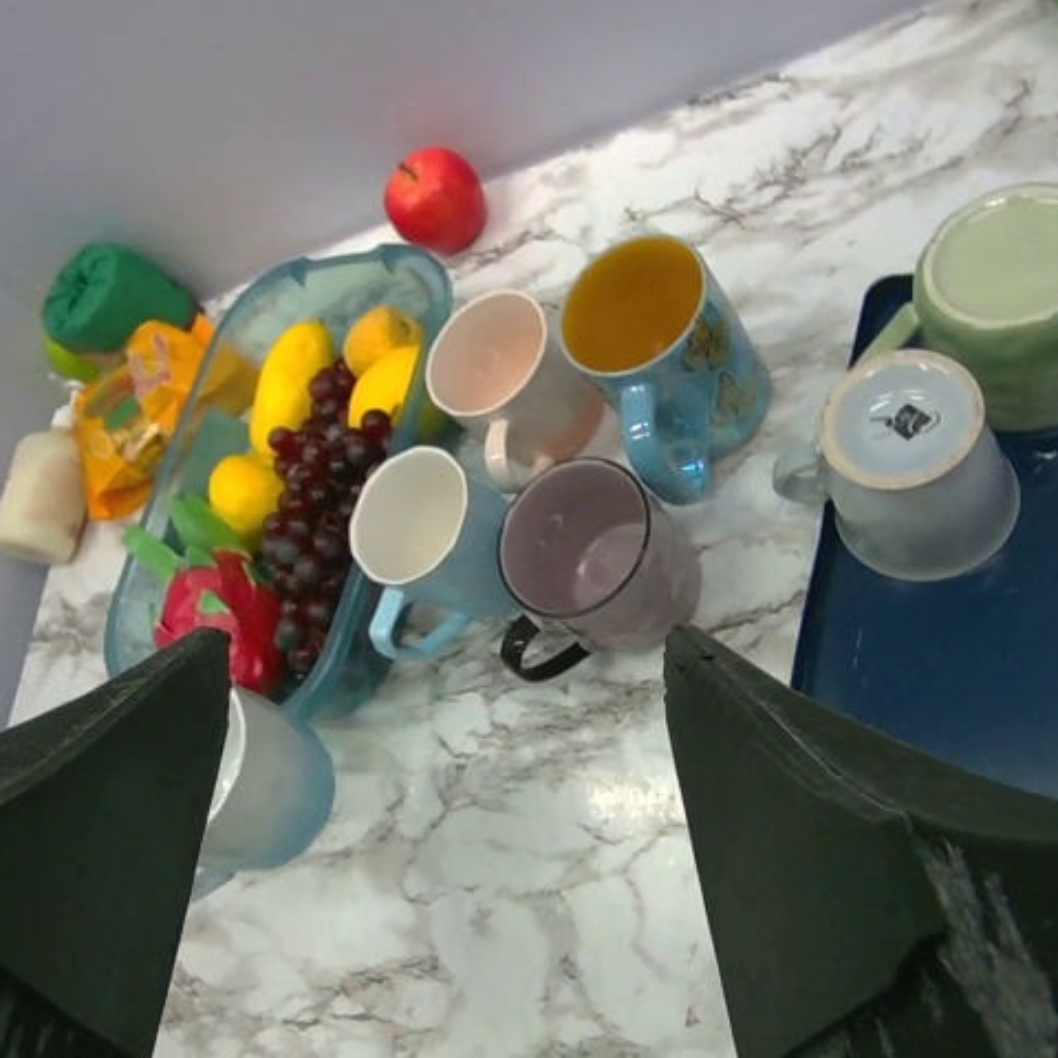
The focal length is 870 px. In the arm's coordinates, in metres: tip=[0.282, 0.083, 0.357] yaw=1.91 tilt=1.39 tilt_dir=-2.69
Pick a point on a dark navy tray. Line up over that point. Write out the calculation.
Dark navy tray: pixel (1026, 671)
Spot straight below the gripper: (861, 856)
Error right in the image ≈ 0.088 m
Error up in the image ≈ 0.073 m
Image right, in the arm's axes = (cos(yaw), sin(yaw)) = (cos(1.91), sin(1.91)) = (-0.333, 0.943)
Image up, in the arm's axes = (-sin(yaw), cos(yaw)) = (-0.943, -0.333)
Move = error right * image right + error up * image up = 0.088 * (-0.333, 0.943) + 0.073 * (-0.943, -0.333) = (-0.098, 0.059) m
Goal = tip + move = (0.282, 0.083) + (-0.098, 0.059) = (0.184, 0.142) m
Distance to move = sqrt((-0.098)^2 + 0.059^2) = 0.114 m
Lined up before moving (within 0.02 m)? 0.114 >= 0.02, so no
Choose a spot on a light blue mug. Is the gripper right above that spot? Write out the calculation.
Light blue mug: pixel (426, 523)
Spot straight below the gripper: (861, 856)
Error right in the image ≈ -0.189 m
Error up in the image ≈ 0.193 m
Image right, in the arm's axes = (cos(yaw), sin(yaw)) = (cos(1.91), sin(1.91)) = (-0.333, 0.943)
Image up, in the arm's axes = (-sin(yaw), cos(yaw)) = (-0.943, -0.333)
Move = error right * image right + error up * image up = -0.189 * (-0.333, 0.943) + 0.193 * (-0.943, -0.333) = (-0.119, -0.242) m
Goal = tip + move = (0.282, 0.083) + (-0.119, -0.242) = (0.163, -0.159) m
Distance to move = sqrt((-0.119)^2 + (-0.242)^2) = 0.270 m
Lined up (within 0.02 m)? 0.270 >= 0.02, so no
